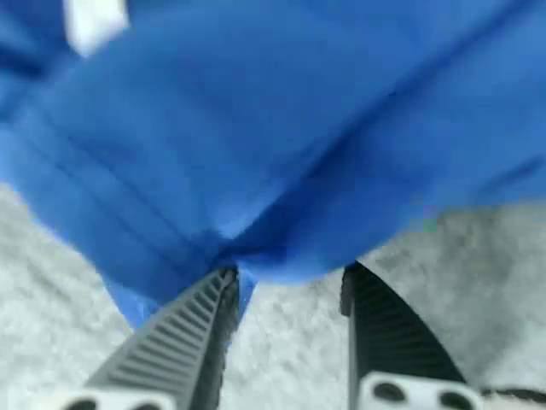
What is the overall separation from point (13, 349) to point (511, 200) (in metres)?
0.21

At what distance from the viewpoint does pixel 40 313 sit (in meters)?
0.15

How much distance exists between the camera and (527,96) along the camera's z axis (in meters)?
0.13

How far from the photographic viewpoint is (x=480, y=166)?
13.8cm

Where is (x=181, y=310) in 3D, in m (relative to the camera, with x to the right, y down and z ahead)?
(-0.024, 0.027, 0.100)

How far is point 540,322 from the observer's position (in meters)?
0.20

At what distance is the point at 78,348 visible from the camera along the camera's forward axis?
16.3 centimetres

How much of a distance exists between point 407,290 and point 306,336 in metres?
0.05

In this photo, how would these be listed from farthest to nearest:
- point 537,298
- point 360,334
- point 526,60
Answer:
point 537,298
point 526,60
point 360,334

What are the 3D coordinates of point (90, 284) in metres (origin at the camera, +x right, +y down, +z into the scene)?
(-0.069, 0.030, 0.147)

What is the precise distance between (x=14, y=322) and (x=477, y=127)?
18.8 centimetres

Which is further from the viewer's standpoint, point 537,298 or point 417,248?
point 537,298

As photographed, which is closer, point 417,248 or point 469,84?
point 469,84

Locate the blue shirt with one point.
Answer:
(281, 137)

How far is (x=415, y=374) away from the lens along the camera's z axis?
7.9cm

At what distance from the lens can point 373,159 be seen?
0.13m

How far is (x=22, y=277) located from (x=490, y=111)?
17.5 centimetres

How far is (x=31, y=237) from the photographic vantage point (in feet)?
0.44
